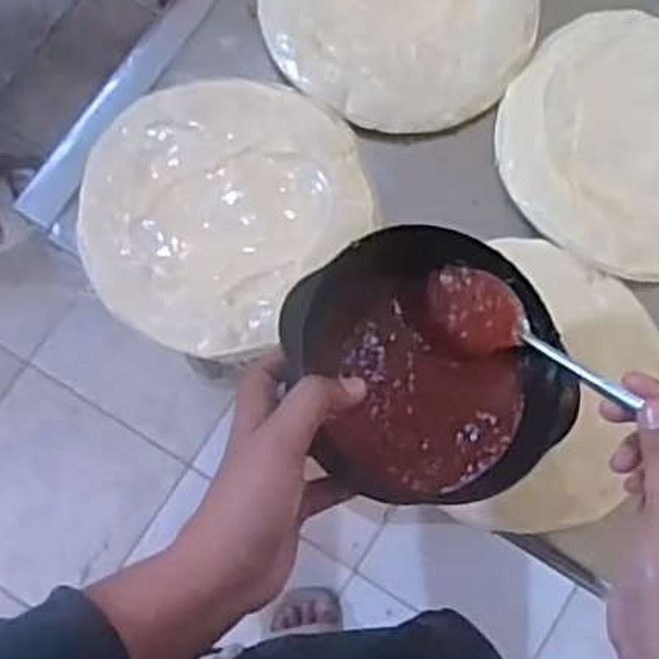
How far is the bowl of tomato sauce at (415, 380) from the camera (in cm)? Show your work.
Endpoints: (287, 378), (575, 378)
Real span ≈ 14.8 cm
Apparent span = 575 - 287 = 288 px
Focal length ≈ 900 px
Distance = focal length * real span / apparent span = 900 * 14.8 / 288 = 46.2 cm
